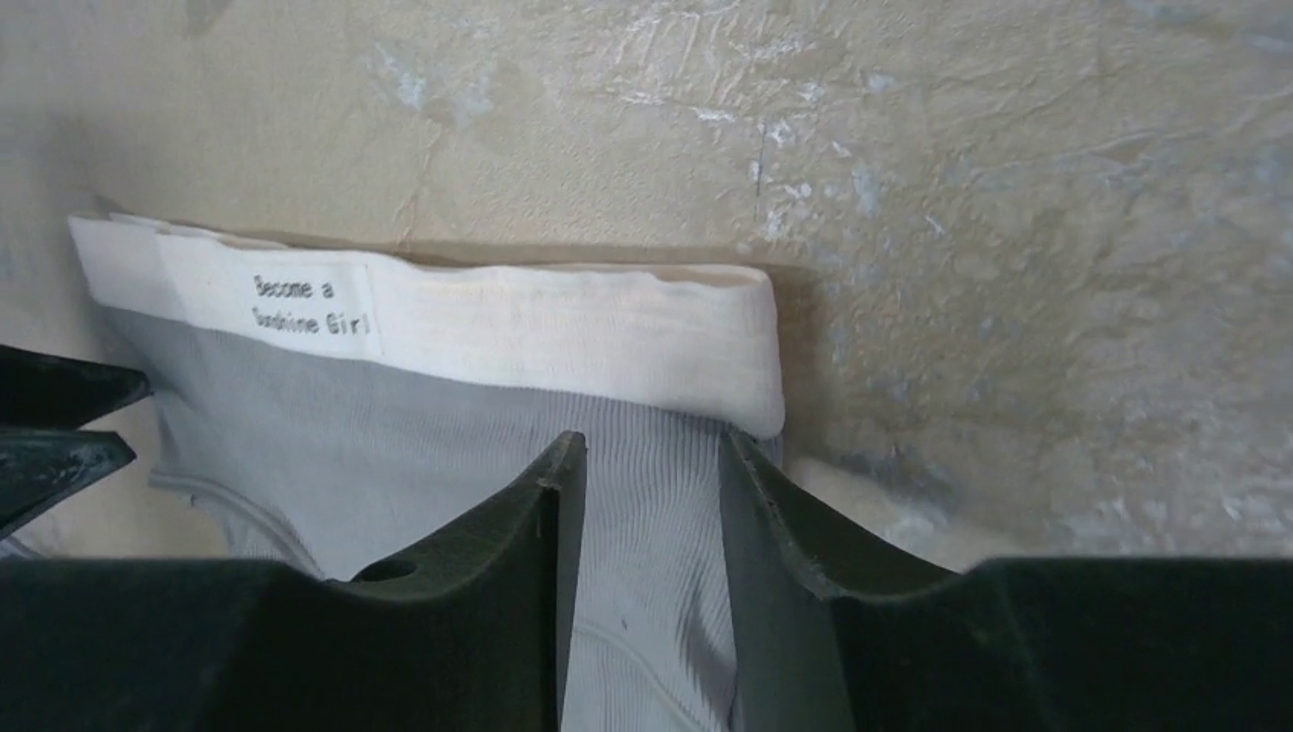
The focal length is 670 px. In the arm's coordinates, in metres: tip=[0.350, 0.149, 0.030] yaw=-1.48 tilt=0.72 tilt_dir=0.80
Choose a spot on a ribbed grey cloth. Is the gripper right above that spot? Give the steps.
Ribbed grey cloth: pixel (334, 453)
Spot straight below the gripper: (683, 419)
Error right in the picture ≈ -0.144 m
Error up in the picture ≈ -0.047 m
Picture right, in the arm's axes = (cos(yaw), sin(yaw)) = (cos(-1.48), sin(-1.48)) = (0.091, -0.996)
Picture up, in the arm's axes = (-sin(yaw), cos(yaw)) = (0.996, 0.091)
Move = error right × picture right + error up × picture up = -0.144 × (0.091, -0.996) + (-0.047) × (0.996, 0.091) = (-0.060, 0.139) m
New position = tip + move = (0.350, 0.149) + (-0.060, 0.139) = (0.290, 0.288) m
Distance to move = √((-0.060)² + 0.139²) = 0.151 m
Lined up (within 0.02 m)? 0.151 ≥ 0.02, so no
